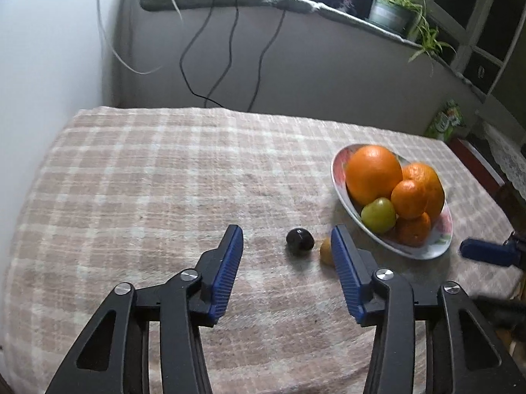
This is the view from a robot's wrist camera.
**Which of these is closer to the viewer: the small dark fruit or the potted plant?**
The small dark fruit

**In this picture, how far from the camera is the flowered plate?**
195 millimetres

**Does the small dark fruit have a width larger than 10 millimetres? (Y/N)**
Y

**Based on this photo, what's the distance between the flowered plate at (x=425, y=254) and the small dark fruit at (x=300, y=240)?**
131 millimetres

